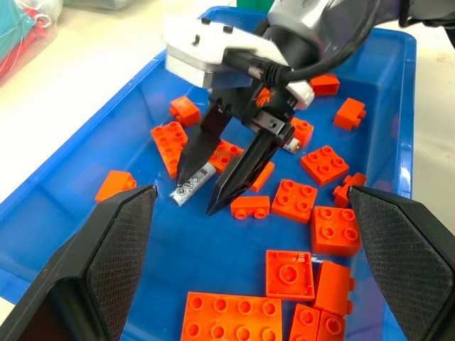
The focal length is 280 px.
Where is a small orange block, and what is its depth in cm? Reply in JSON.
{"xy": [289, 280], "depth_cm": 17.7}
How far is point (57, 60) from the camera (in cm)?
37.7
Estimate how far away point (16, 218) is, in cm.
16.8
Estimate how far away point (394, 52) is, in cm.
28.4
